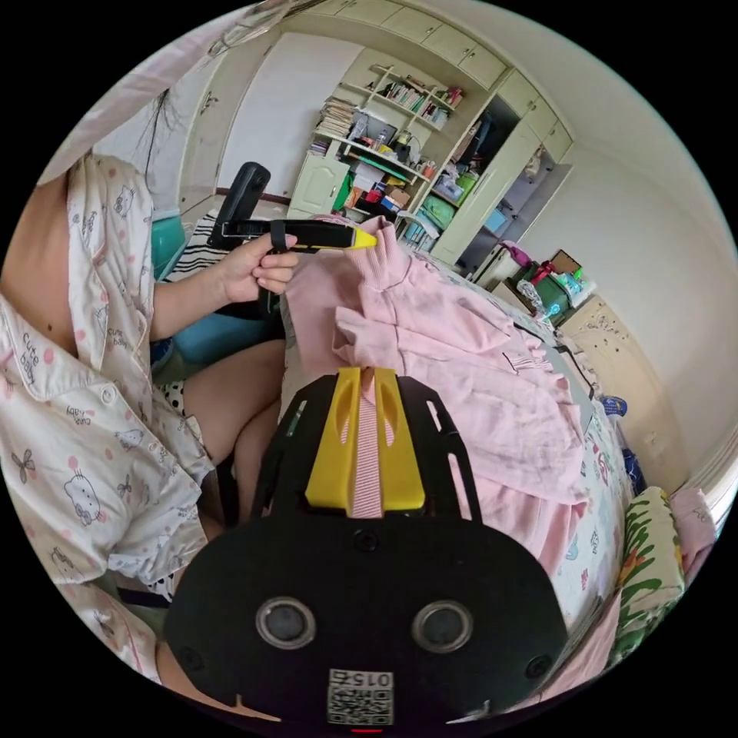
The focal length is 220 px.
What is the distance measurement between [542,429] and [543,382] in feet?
0.727

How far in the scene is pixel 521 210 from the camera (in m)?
2.140

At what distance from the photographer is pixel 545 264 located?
177.0 cm

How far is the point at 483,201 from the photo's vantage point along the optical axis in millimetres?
2038

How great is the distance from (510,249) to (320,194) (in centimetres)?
223.7

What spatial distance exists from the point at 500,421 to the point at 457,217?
2.980m

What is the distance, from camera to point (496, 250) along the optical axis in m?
2.192

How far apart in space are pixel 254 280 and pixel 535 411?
52.3cm

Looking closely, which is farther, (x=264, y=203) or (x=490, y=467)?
(x=264, y=203)

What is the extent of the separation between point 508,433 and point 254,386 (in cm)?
46.7

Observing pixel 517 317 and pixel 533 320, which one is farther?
pixel 533 320

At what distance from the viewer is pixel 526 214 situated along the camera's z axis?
2055 mm

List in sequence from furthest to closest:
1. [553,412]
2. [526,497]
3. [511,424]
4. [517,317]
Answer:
1. [517,317]
2. [553,412]
3. [511,424]
4. [526,497]

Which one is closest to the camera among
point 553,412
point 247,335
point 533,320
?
point 553,412

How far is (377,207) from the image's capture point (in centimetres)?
223.0

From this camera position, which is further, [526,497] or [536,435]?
[536,435]

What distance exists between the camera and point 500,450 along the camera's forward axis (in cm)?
25.2

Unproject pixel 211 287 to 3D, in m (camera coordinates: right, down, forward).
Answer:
(-0.205, -0.114, 0.228)

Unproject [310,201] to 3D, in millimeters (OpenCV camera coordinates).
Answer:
(-621, -1835, 1832)

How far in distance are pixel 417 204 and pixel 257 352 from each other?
267.7 centimetres

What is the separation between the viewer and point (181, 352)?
22.94 inches

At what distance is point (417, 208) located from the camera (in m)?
2.081

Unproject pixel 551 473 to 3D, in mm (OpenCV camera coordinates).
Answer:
(297, 161, 256)
